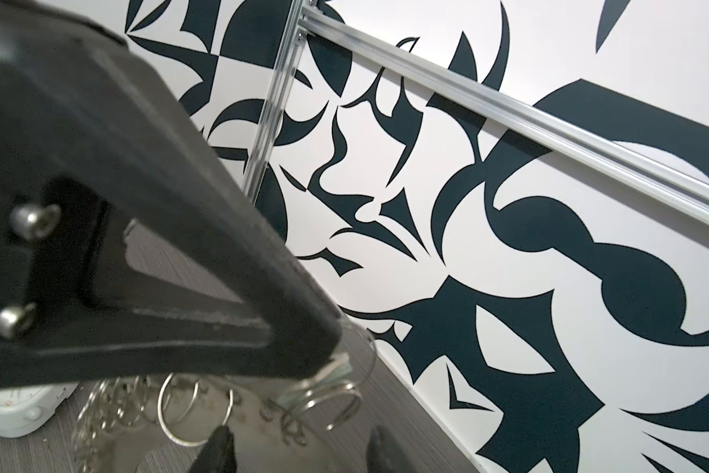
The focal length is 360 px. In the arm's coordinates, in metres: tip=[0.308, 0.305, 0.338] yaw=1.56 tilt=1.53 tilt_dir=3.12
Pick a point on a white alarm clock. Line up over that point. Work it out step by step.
White alarm clock: at (5, 412)
Going straight down, the gripper lands at: (300, 442)
Gap right in the image ≈ -0.188 m
Gap up in the image ≈ 0.158 m
Image right, in the arm's axes = (cos(yaw), sin(yaw)) = (cos(1.56), sin(1.56)) = (0.011, 1.000)
Image up, in the arm's axes = (-sin(yaw), cos(yaw)) = (-1.000, 0.011)
Move = gap right * image right + gap up * image up = -0.188 * (0.011, 1.000) + 0.158 * (-1.000, 0.011) = (-0.160, -0.186) m
New position = tip + move = (0.308, 0.305) + (-0.160, -0.186) = (0.148, 0.119) m
Distance to move = sqrt((-0.160)^2 + (-0.186)^2) = 0.245 m
Lined up already (within 0.02 m)? 0.245 >= 0.02, so no
